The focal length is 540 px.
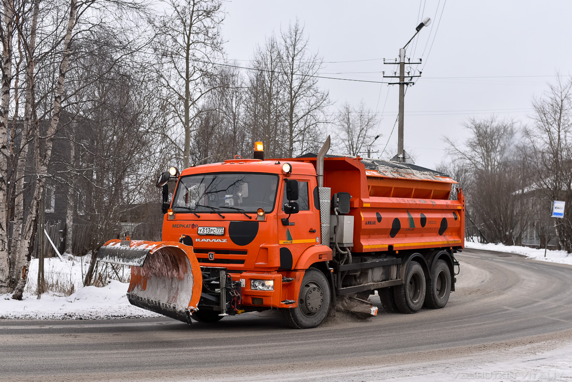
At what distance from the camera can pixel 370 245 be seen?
10.0 m

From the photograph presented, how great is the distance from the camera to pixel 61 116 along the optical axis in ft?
38.4

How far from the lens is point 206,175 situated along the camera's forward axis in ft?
29.5

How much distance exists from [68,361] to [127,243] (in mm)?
2163

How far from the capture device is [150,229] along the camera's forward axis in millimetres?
17781

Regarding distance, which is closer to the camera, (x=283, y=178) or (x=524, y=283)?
(x=283, y=178)

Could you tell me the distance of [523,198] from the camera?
4206 centimetres

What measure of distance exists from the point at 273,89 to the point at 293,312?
896 inches

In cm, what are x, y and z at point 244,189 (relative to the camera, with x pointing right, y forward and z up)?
(-66, 856, 3)

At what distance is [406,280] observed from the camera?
1109cm

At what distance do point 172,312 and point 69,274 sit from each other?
9.06 m

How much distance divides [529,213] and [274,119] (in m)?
25.7

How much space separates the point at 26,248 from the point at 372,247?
6.84m

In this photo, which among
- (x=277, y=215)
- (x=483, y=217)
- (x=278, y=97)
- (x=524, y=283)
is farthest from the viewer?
(x=483, y=217)

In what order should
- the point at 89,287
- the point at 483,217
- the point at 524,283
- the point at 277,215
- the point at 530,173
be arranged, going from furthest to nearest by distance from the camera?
the point at 483,217, the point at 530,173, the point at 524,283, the point at 89,287, the point at 277,215

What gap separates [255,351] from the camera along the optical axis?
6926 mm

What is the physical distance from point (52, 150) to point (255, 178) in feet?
20.1

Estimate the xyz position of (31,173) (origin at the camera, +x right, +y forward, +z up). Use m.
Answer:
(-5.10, 10.80, 0.35)

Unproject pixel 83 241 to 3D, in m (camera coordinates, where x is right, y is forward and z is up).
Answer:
(-7.80, 20.75, -1.94)

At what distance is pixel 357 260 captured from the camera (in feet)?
32.7

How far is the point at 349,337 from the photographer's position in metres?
8.09

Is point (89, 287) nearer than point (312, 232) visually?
No

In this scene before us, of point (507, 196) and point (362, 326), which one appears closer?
point (362, 326)
